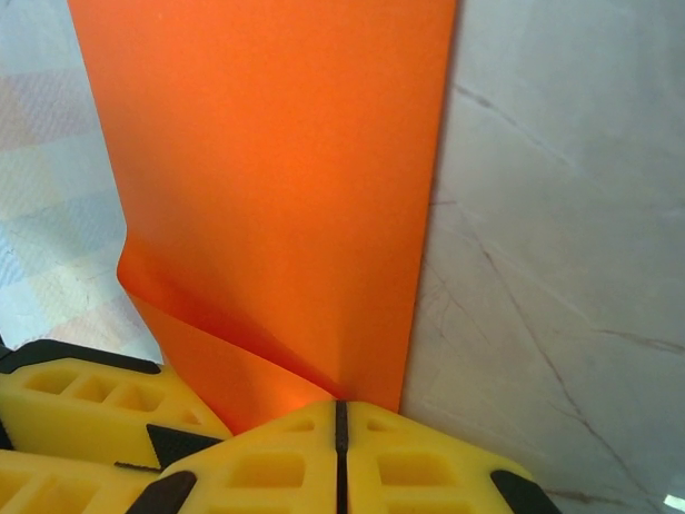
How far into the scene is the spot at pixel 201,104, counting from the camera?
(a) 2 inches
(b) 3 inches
b
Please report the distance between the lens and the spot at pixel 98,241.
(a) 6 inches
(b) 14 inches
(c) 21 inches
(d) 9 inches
a
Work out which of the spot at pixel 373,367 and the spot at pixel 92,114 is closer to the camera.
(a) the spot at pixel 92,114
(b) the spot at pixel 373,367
b
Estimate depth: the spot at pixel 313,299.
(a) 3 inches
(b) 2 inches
a
